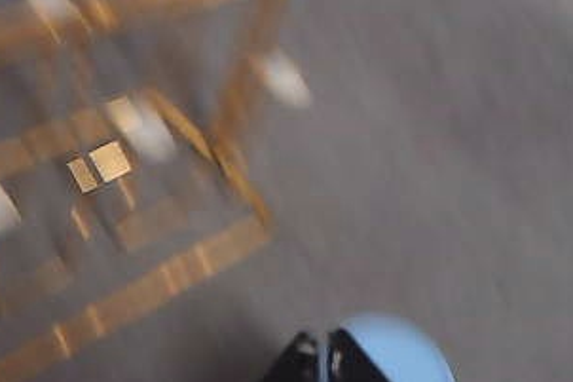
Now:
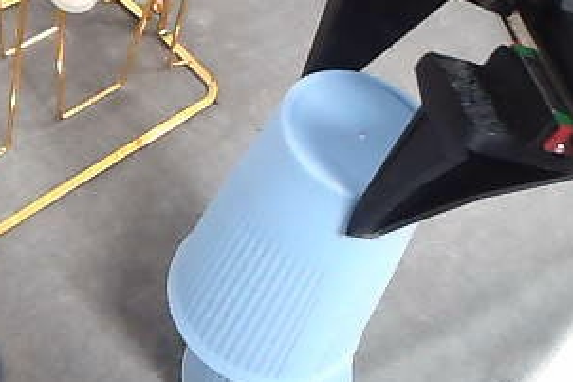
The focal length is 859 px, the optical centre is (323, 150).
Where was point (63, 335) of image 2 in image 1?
out of view
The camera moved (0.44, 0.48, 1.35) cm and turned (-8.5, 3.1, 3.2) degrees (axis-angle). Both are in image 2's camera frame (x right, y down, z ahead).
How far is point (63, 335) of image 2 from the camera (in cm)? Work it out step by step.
Same point in image 1: out of view, so can't triangulate
Depth by eye ≈ 43.2 cm
